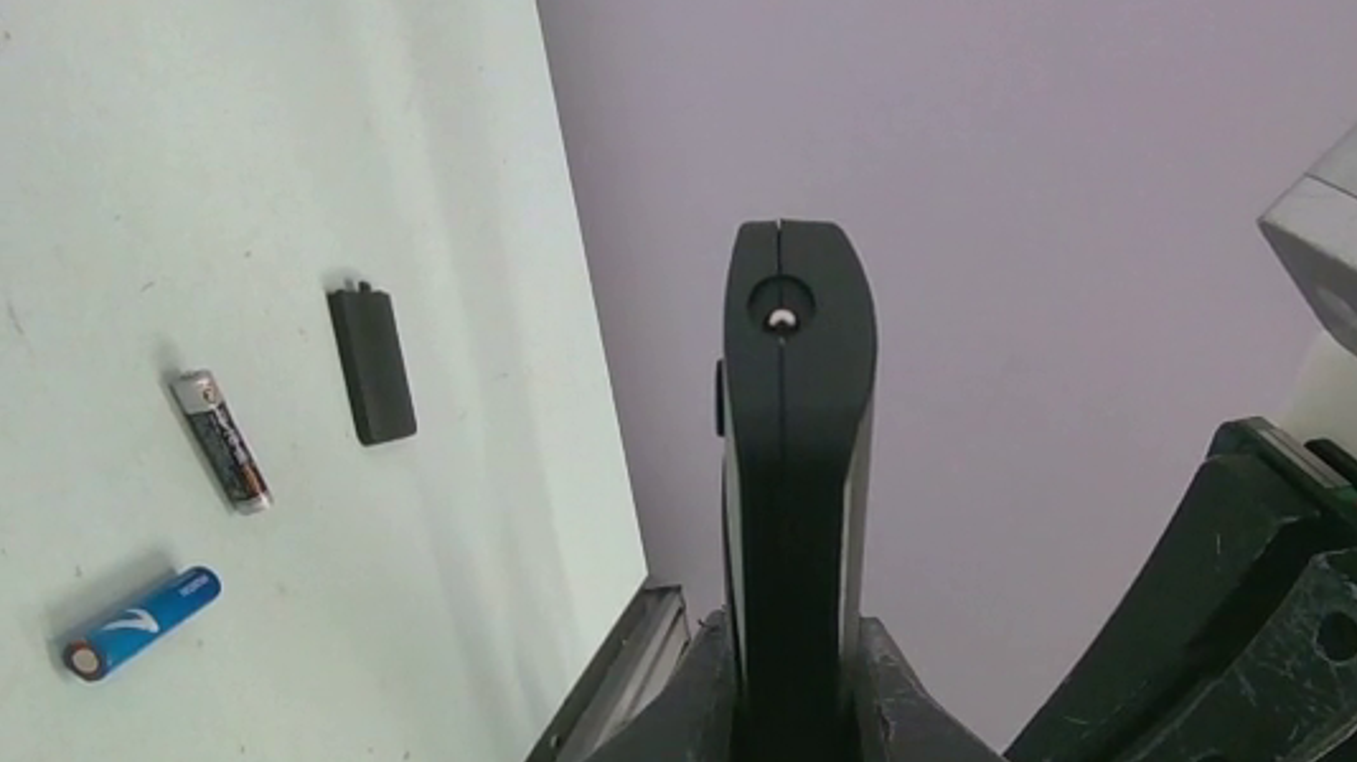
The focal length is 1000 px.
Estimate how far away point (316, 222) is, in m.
0.35
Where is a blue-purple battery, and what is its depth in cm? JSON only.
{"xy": [110, 643], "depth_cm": 22.4}
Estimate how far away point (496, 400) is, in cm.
49.9
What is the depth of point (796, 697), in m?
0.10
